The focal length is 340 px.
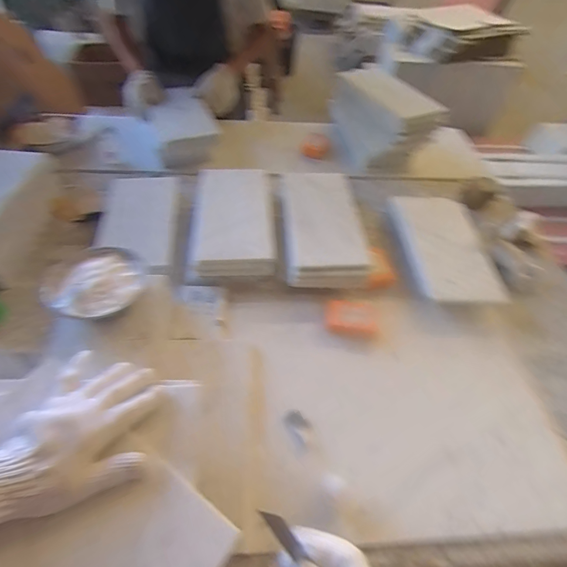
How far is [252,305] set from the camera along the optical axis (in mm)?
682

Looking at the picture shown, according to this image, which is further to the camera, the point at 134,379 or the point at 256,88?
the point at 256,88

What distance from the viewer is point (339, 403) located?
56.2 cm

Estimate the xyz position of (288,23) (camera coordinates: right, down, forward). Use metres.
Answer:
(0.031, -1.626, 2.129)

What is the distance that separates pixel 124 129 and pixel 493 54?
1.998 meters

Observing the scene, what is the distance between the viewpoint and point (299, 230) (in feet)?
2.349

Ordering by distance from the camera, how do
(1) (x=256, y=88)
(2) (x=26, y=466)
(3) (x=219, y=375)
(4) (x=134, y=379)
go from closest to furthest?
(2) (x=26, y=466) < (4) (x=134, y=379) < (3) (x=219, y=375) < (1) (x=256, y=88)

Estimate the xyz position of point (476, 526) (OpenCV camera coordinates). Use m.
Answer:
(0.261, 0.328, 0.460)

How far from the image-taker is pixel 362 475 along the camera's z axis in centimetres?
49.6

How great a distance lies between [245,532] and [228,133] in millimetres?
933

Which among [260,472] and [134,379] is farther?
[260,472]

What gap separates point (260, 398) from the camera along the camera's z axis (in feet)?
1.818

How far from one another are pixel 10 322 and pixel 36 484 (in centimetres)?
46.4

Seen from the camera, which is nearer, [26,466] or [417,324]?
[26,466]

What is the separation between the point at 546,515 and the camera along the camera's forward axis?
48.4cm

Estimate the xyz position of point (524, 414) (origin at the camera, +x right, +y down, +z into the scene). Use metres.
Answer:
(0.422, 0.229, 0.596)

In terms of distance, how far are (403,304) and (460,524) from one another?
366 millimetres

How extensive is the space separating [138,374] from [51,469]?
12.3 centimetres

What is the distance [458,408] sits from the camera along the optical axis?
0.586m

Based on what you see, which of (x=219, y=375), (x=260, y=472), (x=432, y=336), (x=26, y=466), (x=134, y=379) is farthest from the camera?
(x=432, y=336)

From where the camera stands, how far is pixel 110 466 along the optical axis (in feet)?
1.098

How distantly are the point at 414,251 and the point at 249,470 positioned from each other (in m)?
0.554

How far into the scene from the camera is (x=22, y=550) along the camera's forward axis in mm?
304
